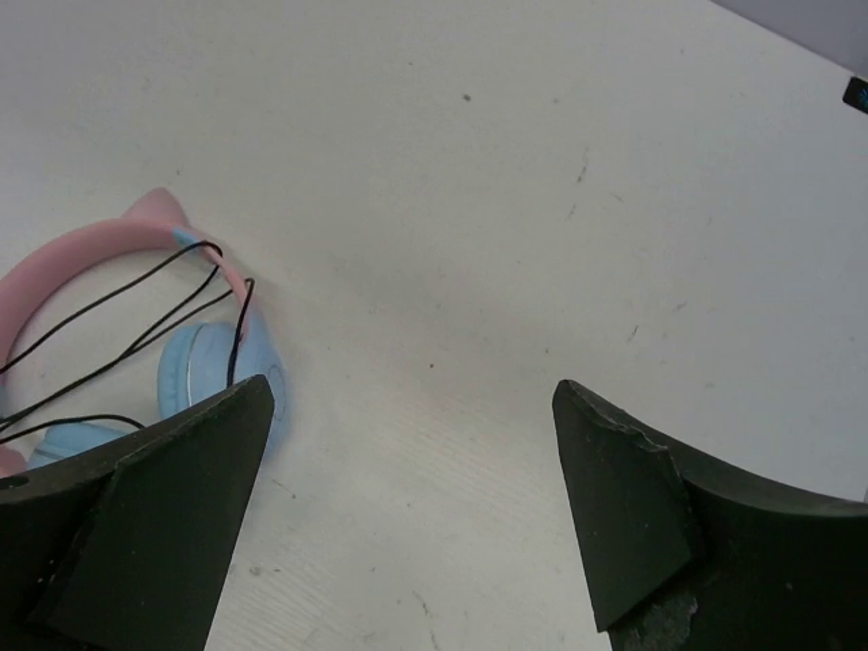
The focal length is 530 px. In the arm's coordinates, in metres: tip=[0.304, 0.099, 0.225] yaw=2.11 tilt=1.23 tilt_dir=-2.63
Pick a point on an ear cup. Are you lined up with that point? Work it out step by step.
Ear cup: at (64, 441)
Where the gripper would land if it went straight down: (402, 464)
Offset right in the image ≈ -0.172 m
Offset up in the image ≈ 0.001 m
Image right, in the arm's axes = (cos(yaw), sin(yaw)) = (cos(2.11), sin(2.11)) = (-0.513, 0.858)
Image up, in the arm's axes = (-sin(yaw), cos(yaw)) = (-0.858, -0.513)
Move = offset right * image right + offset up * image up = -0.172 * (-0.513, 0.858) + 0.001 * (-0.858, -0.513) = (0.087, -0.148) m
Goal = tip + move = (0.304, 0.099) + (0.087, -0.148) = (0.391, -0.049) m
Distance to move = sqrt(0.087^2 + (-0.148)^2) = 0.172 m
Lined up (within 0.02 m)? 0.172 >= 0.02, so no
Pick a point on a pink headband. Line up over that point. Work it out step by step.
Pink headband: at (152, 224)
Where the gripper would land if it went straight down: (402, 464)
Offset right in the image ≈ -0.170 m
Offset up in the image ≈ 0.147 m
Image right, in the arm's axes = (cos(yaw), sin(yaw)) = (cos(2.11), sin(2.11)) = (-0.513, 0.858)
Image up, in the arm's axes = (-sin(yaw), cos(yaw)) = (-0.858, -0.513)
Move = offset right * image right + offset up * image up = -0.170 * (-0.513, 0.858) + 0.147 * (-0.858, -0.513) = (-0.039, -0.221) m
Goal = tip + move = (0.304, 0.099) + (-0.039, -0.221) = (0.265, -0.122) m
Distance to move = sqrt((-0.039)^2 + (-0.221)^2) = 0.224 m
Lined up before the move (within 0.02 m)? 0.224 >= 0.02, so no
